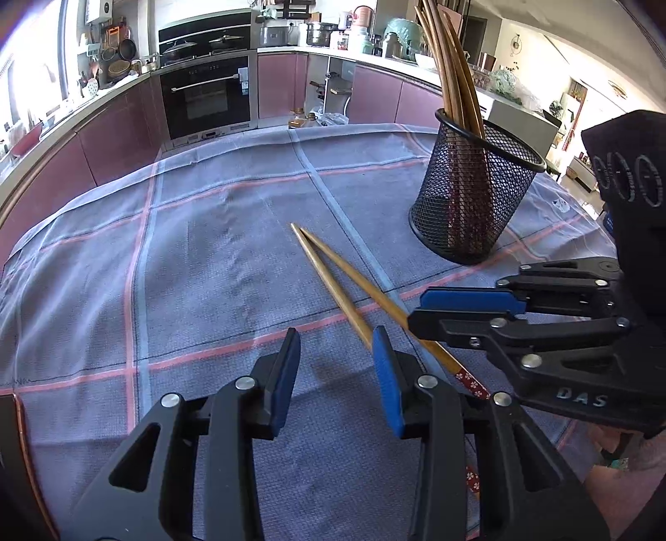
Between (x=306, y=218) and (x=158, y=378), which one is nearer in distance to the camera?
(x=158, y=378)

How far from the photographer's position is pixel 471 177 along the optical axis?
138 mm

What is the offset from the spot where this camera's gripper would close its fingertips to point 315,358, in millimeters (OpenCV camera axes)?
(-10, 11, -4)

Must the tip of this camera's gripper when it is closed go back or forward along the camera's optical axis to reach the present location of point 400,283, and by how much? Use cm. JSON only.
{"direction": "forward", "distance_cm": 3.3}

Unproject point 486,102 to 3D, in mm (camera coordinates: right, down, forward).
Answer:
(416, -457, 501)

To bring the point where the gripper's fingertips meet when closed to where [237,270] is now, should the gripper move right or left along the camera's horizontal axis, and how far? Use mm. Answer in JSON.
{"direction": "left", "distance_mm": 62}

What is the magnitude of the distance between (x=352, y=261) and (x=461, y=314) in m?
0.08

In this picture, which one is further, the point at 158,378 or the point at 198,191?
the point at 198,191

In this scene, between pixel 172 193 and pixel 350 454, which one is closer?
pixel 350 454

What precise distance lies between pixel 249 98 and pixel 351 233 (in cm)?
223.2

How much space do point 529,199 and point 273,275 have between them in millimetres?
342

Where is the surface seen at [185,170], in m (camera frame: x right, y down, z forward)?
(-0.156, -0.103, 0.220)

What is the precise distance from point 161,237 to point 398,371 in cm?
18.8

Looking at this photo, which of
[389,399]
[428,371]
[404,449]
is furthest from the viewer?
[428,371]

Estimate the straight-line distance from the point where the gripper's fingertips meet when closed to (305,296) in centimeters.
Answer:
3.2

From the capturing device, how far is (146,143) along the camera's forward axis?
1.31 metres

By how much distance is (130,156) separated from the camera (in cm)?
99.9

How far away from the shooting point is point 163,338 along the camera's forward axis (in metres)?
0.12

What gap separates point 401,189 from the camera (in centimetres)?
23.3

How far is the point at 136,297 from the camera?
131 millimetres

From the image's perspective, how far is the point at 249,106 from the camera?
5.915 feet

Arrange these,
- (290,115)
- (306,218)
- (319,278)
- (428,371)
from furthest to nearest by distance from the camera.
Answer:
(290,115), (306,218), (319,278), (428,371)

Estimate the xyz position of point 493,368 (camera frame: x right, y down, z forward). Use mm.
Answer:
(98, 62, 128)

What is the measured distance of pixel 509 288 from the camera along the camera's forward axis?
0.12 meters

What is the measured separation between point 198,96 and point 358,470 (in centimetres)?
235.0

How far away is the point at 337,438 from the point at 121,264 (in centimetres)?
18.9

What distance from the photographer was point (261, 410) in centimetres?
6.8
